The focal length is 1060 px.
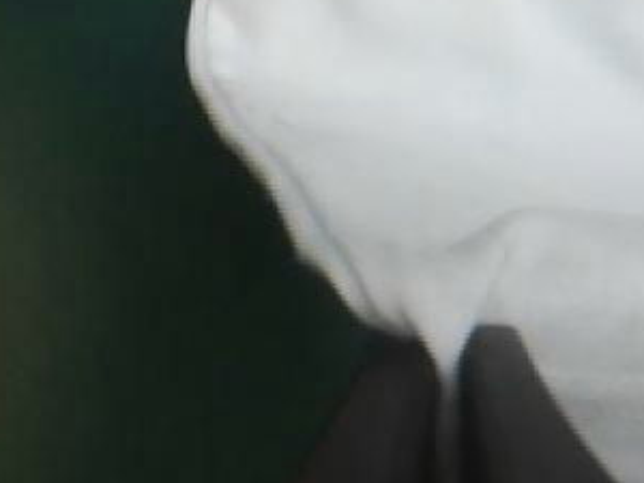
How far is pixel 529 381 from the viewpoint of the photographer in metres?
0.102

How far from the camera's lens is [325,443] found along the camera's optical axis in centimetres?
9.3

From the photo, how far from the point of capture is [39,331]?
25.5cm

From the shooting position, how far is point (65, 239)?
251 mm

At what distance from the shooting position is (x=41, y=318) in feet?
0.834

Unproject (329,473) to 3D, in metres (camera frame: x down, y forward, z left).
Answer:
(0.018, 0.088, -0.001)

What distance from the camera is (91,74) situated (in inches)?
9.62

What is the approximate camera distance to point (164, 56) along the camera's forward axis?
0.795 feet

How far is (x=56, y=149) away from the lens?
0.813ft

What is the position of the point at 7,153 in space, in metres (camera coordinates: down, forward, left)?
(-0.020, 0.249, 0.070)

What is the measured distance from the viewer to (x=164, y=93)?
0.800 ft
